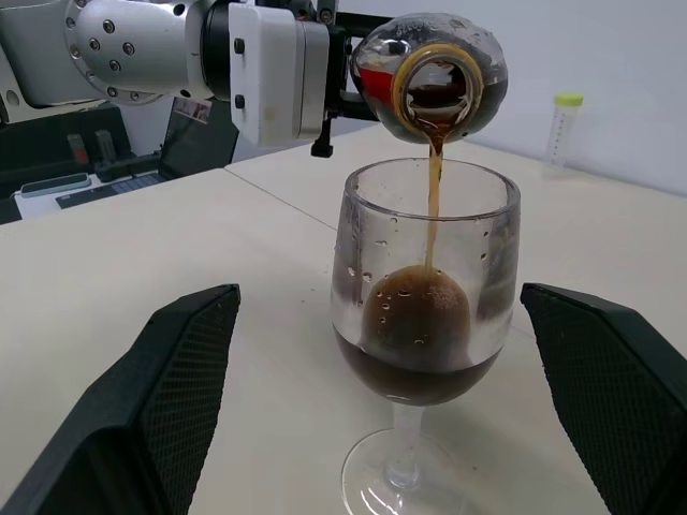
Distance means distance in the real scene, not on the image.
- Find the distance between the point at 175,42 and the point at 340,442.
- 0.231 m
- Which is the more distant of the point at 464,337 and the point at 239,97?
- the point at 239,97
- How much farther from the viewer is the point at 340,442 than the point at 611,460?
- 0.183 m
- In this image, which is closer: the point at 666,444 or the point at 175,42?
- the point at 666,444
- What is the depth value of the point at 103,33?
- 0.190 m
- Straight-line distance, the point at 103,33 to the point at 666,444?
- 0.239 m
